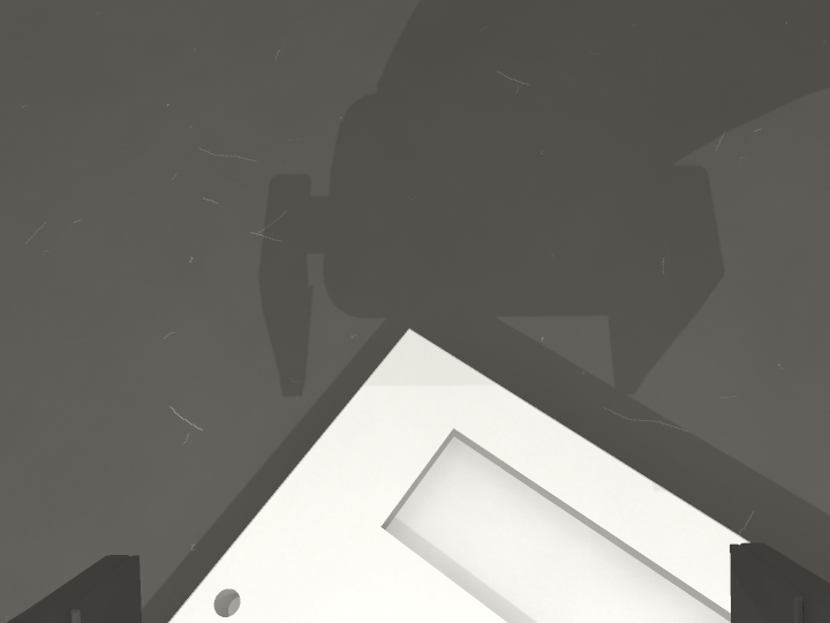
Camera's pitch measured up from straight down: 30 degrees
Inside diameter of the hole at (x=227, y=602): 6 mm
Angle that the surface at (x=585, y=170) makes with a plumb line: 90 degrees
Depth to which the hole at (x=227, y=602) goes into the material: 11 mm
